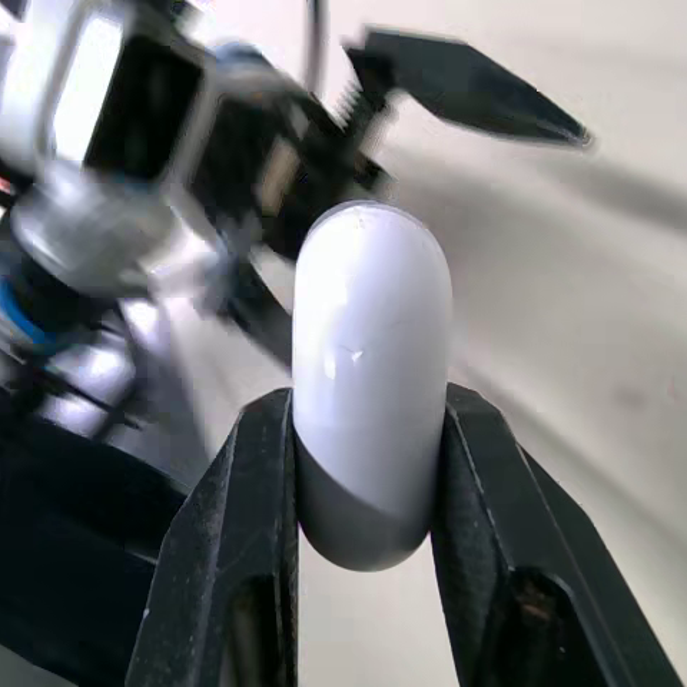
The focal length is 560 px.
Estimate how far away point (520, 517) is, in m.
0.061
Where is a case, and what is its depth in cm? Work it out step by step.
Position in the image: (367, 358)
Opposite edges: (360, 570), (376, 204)
Apparent size = sqrt((376 - 360)^2 + (570 - 204)^2) = 366 px
True size: about 4.9 cm
Depth = focal length * true size / apparent size = 560 * 4.9 / 366 = 7.5 cm
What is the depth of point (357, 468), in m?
0.070
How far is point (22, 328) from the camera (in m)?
0.262
